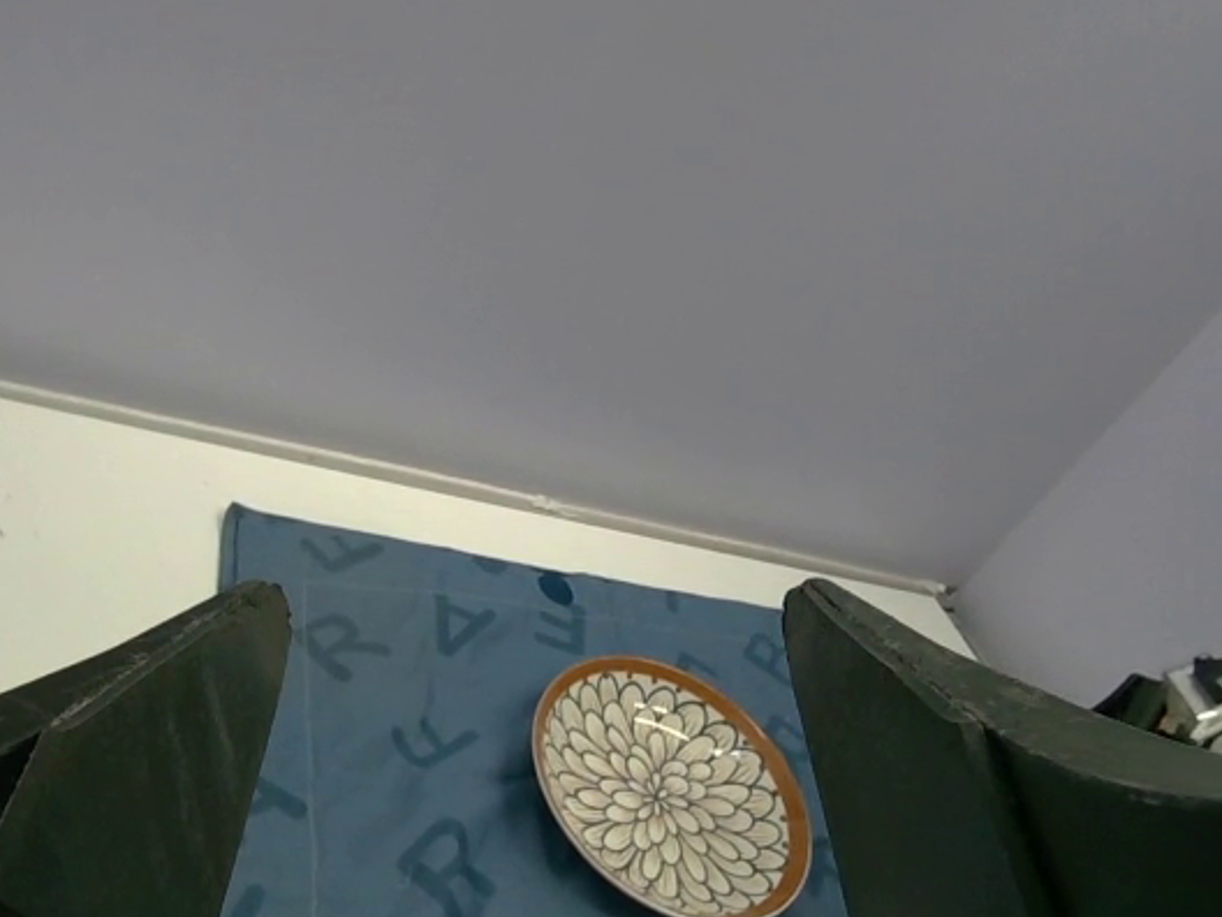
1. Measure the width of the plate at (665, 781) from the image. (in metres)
Roughly 0.203 metres.
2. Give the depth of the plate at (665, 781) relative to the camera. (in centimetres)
About 62.3 centimetres.
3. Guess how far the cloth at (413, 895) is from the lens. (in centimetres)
The camera is 48.7 centimetres from the cloth at (413, 895).
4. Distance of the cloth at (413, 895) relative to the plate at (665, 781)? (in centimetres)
I'd say 20.3 centimetres.
